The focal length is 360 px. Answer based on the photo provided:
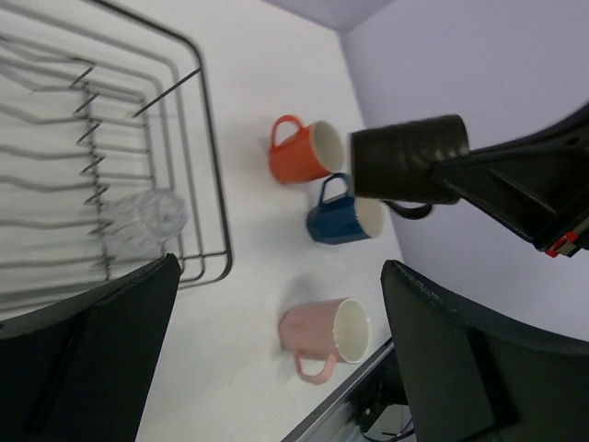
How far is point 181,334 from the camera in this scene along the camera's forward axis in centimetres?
41.3

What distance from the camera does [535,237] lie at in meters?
0.236

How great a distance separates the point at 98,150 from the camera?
0.387 meters

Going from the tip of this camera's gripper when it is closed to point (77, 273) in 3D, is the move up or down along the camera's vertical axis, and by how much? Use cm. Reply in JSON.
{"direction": "down", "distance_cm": 3.1}

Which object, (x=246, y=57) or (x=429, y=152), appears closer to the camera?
(x=429, y=152)

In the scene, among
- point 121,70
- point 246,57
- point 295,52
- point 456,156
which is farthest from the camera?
point 295,52

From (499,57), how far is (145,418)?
0.837 metres

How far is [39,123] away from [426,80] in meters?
0.739

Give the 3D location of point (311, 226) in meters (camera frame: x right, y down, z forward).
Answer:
(0.031, 0.006, 0.609)

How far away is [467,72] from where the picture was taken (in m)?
0.743

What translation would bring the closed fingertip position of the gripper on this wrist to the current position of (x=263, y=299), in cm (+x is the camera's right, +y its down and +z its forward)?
(-3.6, 9.1, 36.5)

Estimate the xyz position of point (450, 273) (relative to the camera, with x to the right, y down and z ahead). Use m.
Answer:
(0.366, 0.115, 0.835)

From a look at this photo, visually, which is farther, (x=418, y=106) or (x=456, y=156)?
(x=418, y=106)

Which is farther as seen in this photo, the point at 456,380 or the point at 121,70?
the point at 121,70

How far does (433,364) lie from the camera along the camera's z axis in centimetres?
9.5

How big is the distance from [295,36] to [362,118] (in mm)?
244

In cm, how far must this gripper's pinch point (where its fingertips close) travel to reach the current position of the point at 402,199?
15.6

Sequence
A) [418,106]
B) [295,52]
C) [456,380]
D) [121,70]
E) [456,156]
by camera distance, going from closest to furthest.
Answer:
[456,380]
[456,156]
[121,70]
[295,52]
[418,106]

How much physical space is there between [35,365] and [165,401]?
1.197 ft

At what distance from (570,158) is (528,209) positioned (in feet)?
0.127

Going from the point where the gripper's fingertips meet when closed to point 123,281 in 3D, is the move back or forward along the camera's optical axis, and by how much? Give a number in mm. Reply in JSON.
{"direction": "back", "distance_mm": 37}

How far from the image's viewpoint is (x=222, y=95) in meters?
0.540

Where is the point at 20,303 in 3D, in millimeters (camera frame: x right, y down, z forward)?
(-237, 70, 309)

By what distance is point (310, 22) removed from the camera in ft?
2.553

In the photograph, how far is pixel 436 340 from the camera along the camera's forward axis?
0.306 feet

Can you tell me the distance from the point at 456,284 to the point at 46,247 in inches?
31.27

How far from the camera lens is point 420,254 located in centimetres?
87.3
